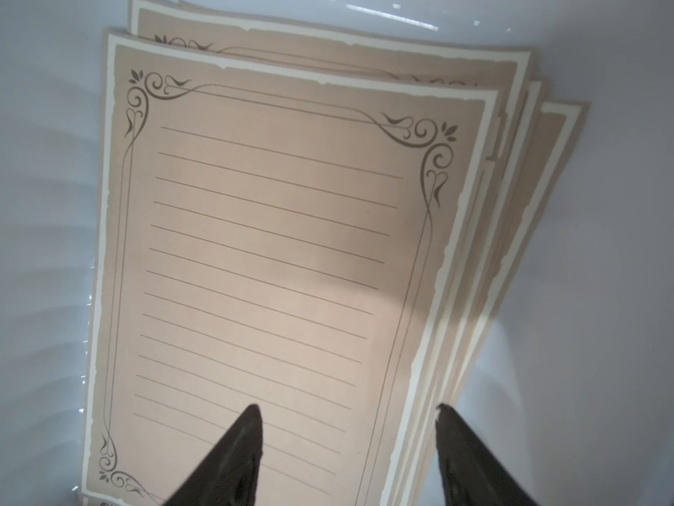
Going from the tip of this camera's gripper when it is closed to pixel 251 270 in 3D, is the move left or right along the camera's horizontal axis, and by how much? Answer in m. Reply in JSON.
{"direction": "left", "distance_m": 0.048}

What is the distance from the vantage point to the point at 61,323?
0.150 m

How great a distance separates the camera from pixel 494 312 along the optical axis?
0.121 meters

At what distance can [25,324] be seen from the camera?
0.136 m

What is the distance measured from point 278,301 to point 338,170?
6.7 cm

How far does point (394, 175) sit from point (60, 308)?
0.176 metres

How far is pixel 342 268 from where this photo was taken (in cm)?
13.6

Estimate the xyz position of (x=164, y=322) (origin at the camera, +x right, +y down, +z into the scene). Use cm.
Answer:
(-9.7, 3.6, 16.3)

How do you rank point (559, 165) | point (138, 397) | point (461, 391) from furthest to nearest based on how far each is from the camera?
1. point (138, 397)
2. point (461, 391)
3. point (559, 165)

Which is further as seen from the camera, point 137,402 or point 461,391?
point 137,402

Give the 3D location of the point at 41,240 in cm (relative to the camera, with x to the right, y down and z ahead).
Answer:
(-13.5, -0.6, 13.5)

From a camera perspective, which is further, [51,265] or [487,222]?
[51,265]

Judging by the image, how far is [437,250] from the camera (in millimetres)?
125

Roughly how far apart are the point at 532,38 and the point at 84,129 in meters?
0.198

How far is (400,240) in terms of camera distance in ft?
0.421

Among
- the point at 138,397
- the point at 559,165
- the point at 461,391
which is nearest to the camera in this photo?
the point at 559,165

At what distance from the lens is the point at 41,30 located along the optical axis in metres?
0.119

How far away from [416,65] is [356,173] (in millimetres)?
48

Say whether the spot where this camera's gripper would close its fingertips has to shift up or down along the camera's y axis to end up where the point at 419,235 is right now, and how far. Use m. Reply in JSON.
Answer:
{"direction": "up", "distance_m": 0.058}

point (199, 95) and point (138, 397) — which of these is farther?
point (138, 397)

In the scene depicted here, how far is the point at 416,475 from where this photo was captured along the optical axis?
0.457 feet

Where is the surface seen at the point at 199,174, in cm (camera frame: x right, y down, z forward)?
(-7.0, -3.7, 14.7)

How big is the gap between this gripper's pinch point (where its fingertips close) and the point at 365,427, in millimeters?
59

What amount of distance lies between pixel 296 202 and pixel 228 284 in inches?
2.17

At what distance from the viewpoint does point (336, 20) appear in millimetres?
122

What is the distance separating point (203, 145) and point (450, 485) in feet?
0.537

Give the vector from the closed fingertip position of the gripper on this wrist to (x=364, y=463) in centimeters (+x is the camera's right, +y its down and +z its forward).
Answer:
(1.0, 5.0, 5.1)
